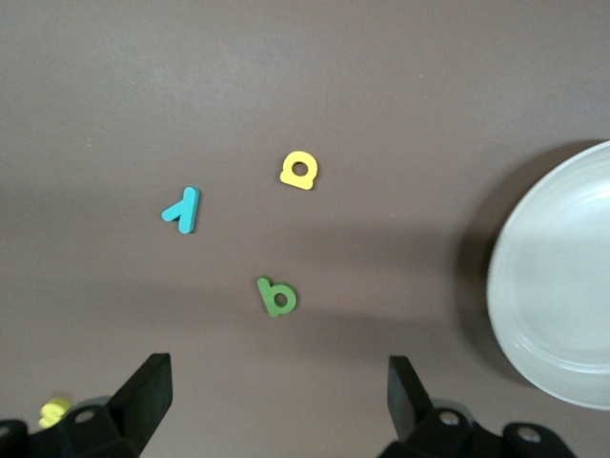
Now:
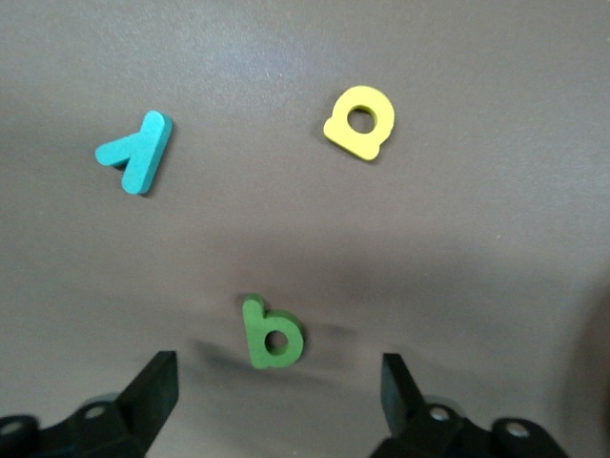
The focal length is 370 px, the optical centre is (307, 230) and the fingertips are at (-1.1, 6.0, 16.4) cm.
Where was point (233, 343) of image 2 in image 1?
[256, 304]
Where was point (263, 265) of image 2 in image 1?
[264, 258]
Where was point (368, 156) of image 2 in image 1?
[308, 187]
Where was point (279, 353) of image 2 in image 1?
[283, 305]
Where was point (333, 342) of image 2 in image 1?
[313, 293]
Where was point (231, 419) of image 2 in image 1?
[263, 348]
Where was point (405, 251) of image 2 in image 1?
[342, 234]
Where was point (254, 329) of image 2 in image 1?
[267, 294]
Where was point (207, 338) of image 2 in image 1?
[241, 304]
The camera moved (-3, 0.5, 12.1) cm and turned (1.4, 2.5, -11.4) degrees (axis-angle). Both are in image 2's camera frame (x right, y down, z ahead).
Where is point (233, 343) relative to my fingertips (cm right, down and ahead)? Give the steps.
Match in image 1: (256, 304)
Lens distortion: small
Corrected for the turn = (256, 304) rotated by (-1.4, -2.5, 11.4) degrees = (225, 301)
Disparity in y = 301 - 343 = -42 px
Pixels from centre = 301 - 230 = 71 px
Depth = (focal length * move down - pixels from centre * move ahead) / disparity = (370 * 0.5 - 71 * 12.1) / (-42) = (185 - 859.1) / (-42) = -674.1 / (-42) = 16.1 cm
Right of the camera = (x - centre x) * depth / focal length = (233 - 307) * 16.1 / 370 = -3.2 cm
Down from the camera = (y - centre y) * depth / focal length = (343 - 230) * 16.1 / 370 = 4.9 cm
Offset = (right, down, depth) - fingertips = (-3.2, 4.9, 16.1) - (-1.1, 6.0, 16.4) = (-2.1, -1.1, -0.3) cm
Would the fingertips close on that exact spot? maybe
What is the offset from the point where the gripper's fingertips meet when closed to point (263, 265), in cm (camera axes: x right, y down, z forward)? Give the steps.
Match in image 1: (264, 258)
Lens distortion: small
Corrected for the turn = (264, 258) rotated by (-1.4, -2.5, 11.4) degrees = (242, 257)
Disparity in x = 242 - 263 = -21 px
Pixels from centre = 242 - 307 = -65 px
Depth = (focal length * move right - pixels from centre * move ahead) / disparity = (370 * (-3) - (-65) * 12.1) / (-21) = (-1110 - (-786.5)) / (-21) = -323.5 / (-21) = 15.4 cm
Right of the camera = (x - centre x) * depth / focal length = (263 - 307) * 15.4 / 370 = -1.8 cm
Down from the camera = (y - centre y) * depth / focal length = (265 - 230) * 15.4 / 370 = 1.5 cm
Offset = (right, down, depth) - fingertips = (-1.8, 1.5, 15.4) - (-1.1, 6.0, 16.4) = (-0.7, -4.5, -1.0) cm
Would the fingertips close on that exact spot? no
